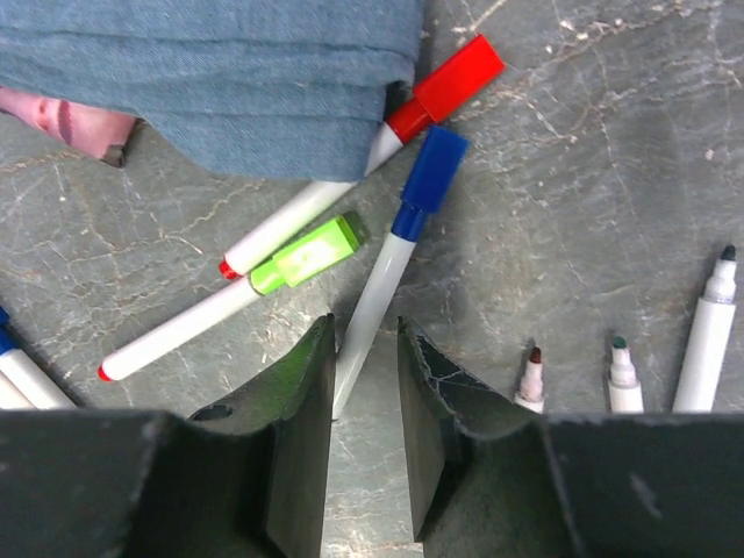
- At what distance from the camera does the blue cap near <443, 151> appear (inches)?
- 5.0 inches
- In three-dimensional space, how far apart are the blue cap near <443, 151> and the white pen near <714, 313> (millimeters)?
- 92 millimeters
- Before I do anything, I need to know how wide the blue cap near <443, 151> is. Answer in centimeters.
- 1.1 centimeters
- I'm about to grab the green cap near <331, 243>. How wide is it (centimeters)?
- 1.1 centimeters
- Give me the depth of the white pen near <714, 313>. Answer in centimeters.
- 13.1 centimeters
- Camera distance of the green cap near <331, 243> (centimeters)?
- 13.6 centimeters
